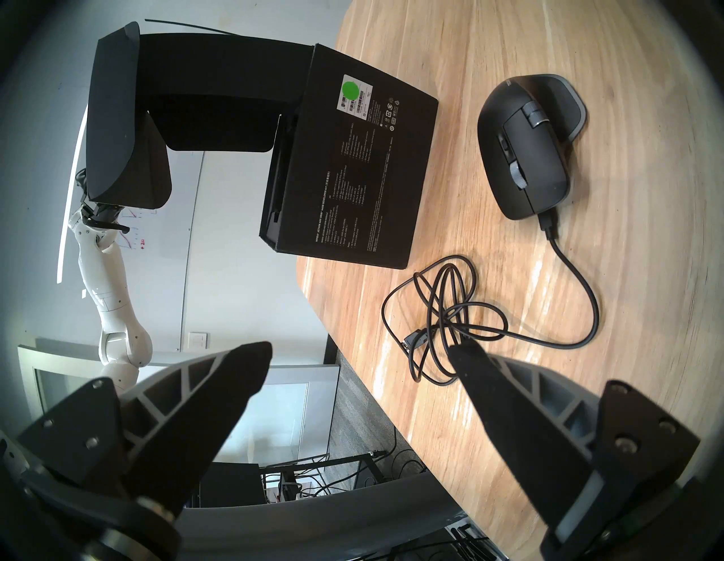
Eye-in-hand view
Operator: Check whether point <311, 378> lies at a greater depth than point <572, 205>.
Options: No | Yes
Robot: Yes
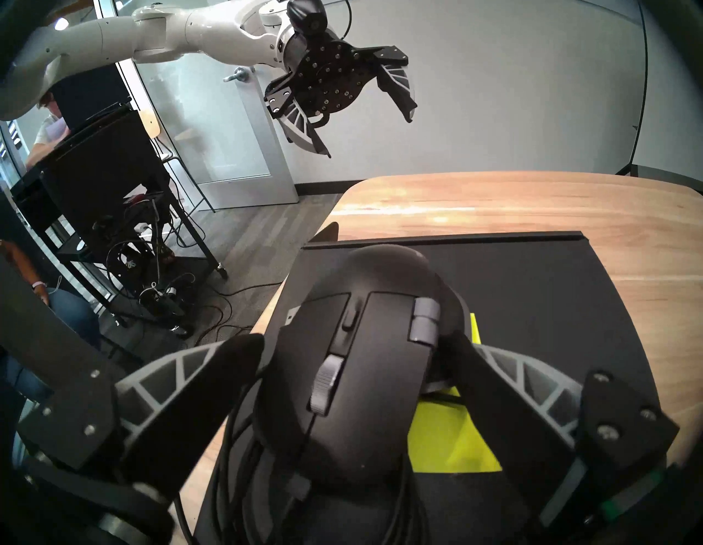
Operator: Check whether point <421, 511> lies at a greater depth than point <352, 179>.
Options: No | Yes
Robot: No
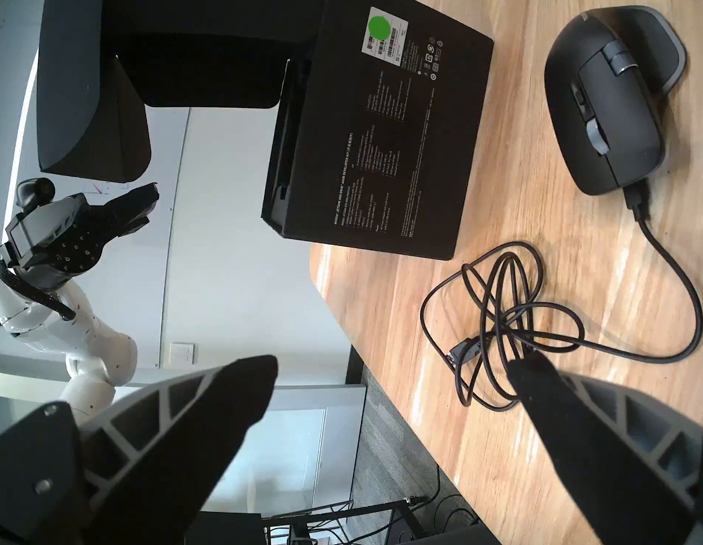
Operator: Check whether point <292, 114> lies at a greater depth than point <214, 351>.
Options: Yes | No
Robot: No
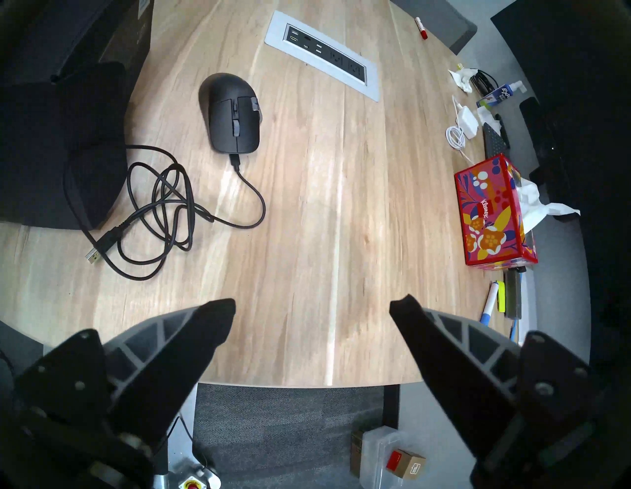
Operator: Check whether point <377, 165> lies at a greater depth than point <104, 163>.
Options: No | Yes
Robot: Yes
